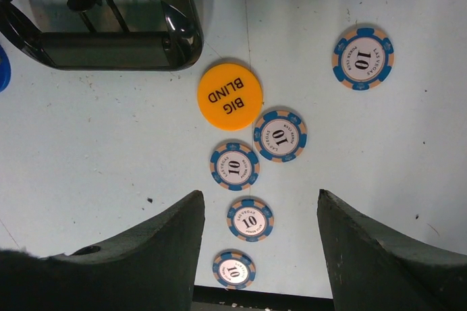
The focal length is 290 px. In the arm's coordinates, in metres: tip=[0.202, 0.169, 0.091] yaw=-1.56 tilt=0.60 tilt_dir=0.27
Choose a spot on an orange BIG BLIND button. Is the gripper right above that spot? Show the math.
Orange BIG BLIND button: at (230, 92)
Where the gripper would land: (278, 155)
Error right in the image ≈ -0.036 m
Error up in the image ≈ 0.046 m
Image right, in the arm's axes = (cos(yaw), sin(yaw)) = (cos(-1.56), sin(-1.56)) = (0.011, -1.000)
Image up, in the arm's axes = (-sin(yaw), cos(yaw)) = (1.000, 0.011)
Move = error right × image right + error up × image up = -0.036 × (0.011, -1.000) + 0.046 × (1.000, 0.011) = (0.046, 0.037) m
Goal = tip + move = (0.202, 0.169) + (0.046, 0.037) = (0.248, 0.206) m
Distance to move = √(0.046² + 0.037²) = 0.059 m
Lined up (within 0.02 m)? 0.059 ≥ 0.02, so no
